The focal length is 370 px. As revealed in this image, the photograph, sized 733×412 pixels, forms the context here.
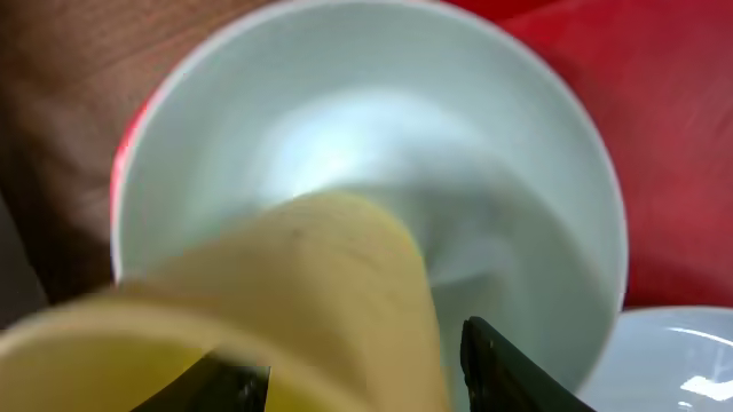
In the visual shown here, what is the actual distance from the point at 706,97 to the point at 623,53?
30mm

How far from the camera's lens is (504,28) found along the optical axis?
0.122 meters

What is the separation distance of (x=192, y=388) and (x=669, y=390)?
0.159 meters

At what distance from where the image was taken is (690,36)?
0.116 meters

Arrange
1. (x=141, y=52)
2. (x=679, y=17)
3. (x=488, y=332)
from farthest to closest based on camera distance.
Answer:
(x=141, y=52) → (x=679, y=17) → (x=488, y=332)

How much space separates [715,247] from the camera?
0.408 feet

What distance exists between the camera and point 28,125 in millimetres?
145

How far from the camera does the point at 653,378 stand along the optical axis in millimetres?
131

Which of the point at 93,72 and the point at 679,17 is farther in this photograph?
the point at 93,72

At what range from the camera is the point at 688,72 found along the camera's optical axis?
11.8 centimetres

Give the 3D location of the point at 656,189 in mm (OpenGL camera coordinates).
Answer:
(97, 6, -123)

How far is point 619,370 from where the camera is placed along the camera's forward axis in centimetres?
13.2

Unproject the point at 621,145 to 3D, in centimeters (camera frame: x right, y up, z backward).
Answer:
(8.5, 2.0, -12.2)

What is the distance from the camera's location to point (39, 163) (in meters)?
0.147

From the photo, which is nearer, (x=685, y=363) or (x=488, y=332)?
(x=488, y=332)

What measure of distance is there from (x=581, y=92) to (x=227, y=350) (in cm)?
12.8

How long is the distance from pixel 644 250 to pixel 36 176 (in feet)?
0.757
